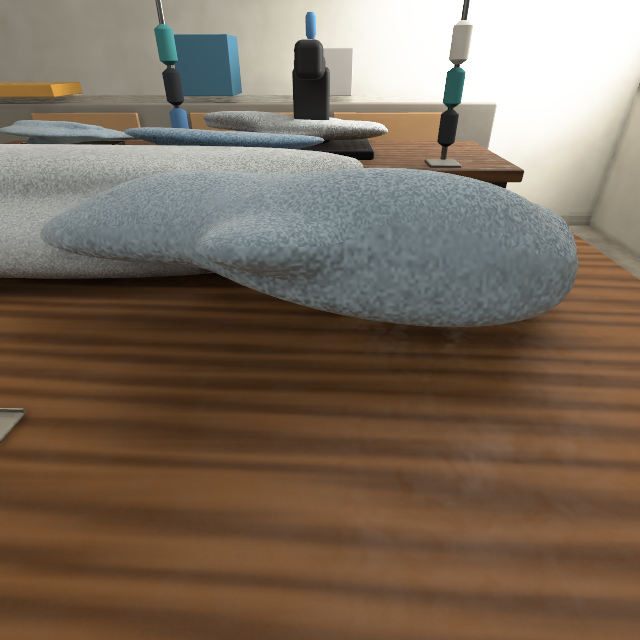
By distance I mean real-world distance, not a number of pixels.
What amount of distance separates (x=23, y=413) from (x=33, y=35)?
3.39 m

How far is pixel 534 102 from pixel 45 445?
345.0cm

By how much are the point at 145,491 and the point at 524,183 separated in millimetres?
3497

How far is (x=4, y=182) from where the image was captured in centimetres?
77.6

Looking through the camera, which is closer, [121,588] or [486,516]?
[121,588]

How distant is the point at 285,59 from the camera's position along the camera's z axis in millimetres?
2759

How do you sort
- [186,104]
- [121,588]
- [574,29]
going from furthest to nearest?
[574,29] → [186,104] → [121,588]

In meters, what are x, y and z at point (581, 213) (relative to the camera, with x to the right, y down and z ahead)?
(2.110, -0.859, 3.274)

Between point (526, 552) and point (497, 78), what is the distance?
3.24 m

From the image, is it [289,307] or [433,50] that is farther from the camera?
[433,50]

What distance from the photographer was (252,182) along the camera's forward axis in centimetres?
57.7

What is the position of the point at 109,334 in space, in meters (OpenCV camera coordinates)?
(-0.332, 0.023, 0.639)

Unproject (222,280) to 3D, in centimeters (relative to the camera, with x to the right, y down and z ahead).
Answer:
(-19.1, -7.7, 79.5)

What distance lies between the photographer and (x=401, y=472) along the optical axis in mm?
423

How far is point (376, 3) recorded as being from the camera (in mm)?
2585

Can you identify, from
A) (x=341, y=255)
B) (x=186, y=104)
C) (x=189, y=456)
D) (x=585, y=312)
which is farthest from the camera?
(x=186, y=104)

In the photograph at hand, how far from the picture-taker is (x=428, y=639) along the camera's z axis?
301 millimetres

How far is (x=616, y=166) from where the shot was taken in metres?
3.00

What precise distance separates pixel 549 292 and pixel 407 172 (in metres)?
0.23

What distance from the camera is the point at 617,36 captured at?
2.65 metres

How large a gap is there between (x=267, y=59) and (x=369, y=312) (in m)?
2.89

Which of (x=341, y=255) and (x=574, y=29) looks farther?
(x=574, y=29)

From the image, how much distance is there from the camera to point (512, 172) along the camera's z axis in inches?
62.72
